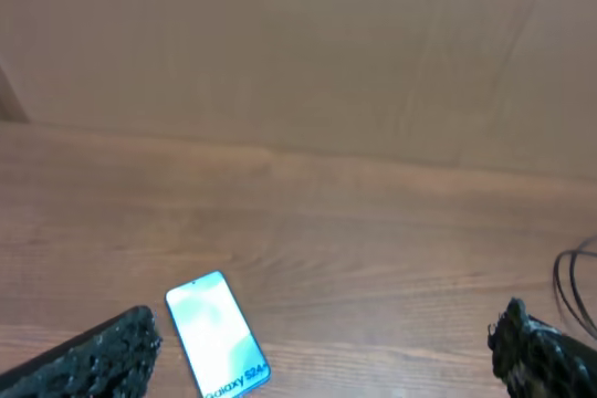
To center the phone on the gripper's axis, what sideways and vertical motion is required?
4.9 in left / 10.2 in down.
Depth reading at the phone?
16.1 in.
